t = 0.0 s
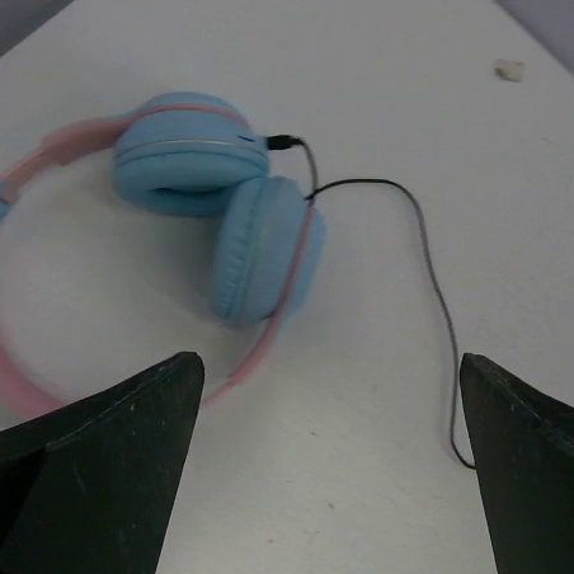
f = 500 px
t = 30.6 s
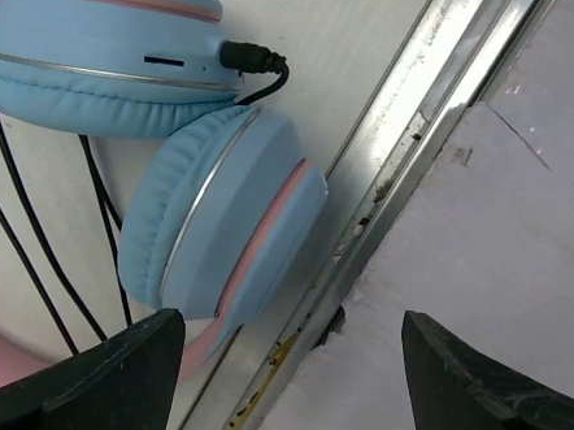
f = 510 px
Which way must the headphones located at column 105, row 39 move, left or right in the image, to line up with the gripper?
right
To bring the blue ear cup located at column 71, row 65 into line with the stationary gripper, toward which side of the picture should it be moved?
right
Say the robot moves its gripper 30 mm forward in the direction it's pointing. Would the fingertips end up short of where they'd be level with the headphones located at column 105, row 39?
Yes.
